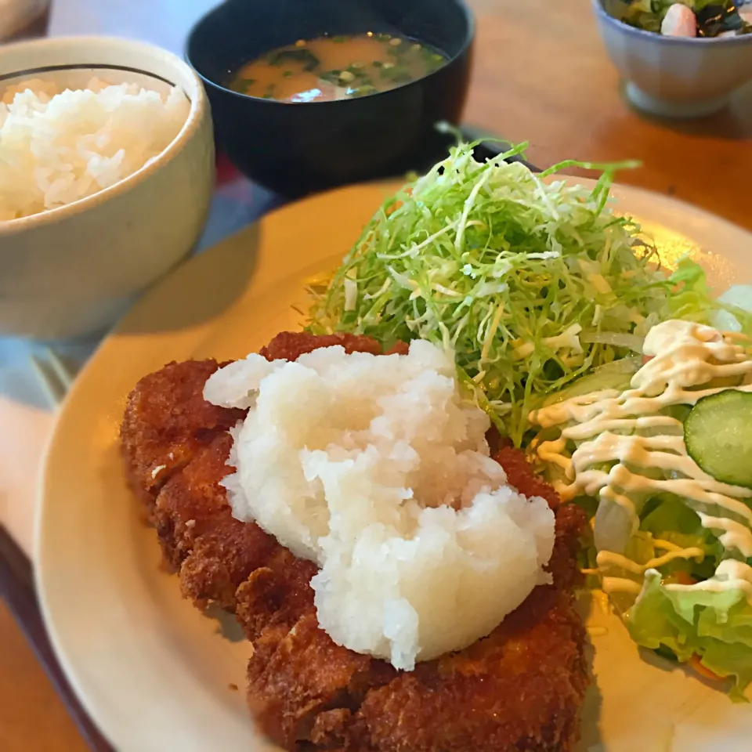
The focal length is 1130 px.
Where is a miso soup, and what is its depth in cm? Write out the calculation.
Pixel: (336, 67)
Edges: (231, 80), (446, 56)
Span in pixels = √((446 − 231)² + (80 − 56)²) = 216 px
Physical span ≈ 8.3 cm
Distance = focal length × physical span / span in pixels = 1130 × 8.3 / 216 = 43.4 cm
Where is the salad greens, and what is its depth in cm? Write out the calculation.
Pixel: (506, 278)
Edges: (312, 291), (706, 297)
Span in pixels = √((706 − 312)² + (297 − 291)²) = 394 px
Physical span ≈ 12.9 cm
Distance = focal length × physical span / span in pixels = 1130 × 12.9 / 394 = 37.0 cm
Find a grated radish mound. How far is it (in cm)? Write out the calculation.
Pixel: (385, 497)
Edges: (253, 356), (500, 621)
Span in pixels = √((500 − 253)² + (621 − 356)²) = 362 px
Physical span ≈ 9.6 cm
Distance = focal length × physical span / span in pixels = 1130 × 9.6 / 362 = 30.0 cm
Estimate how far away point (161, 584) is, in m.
0.315
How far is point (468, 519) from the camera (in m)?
0.294
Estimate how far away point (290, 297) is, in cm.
38.4
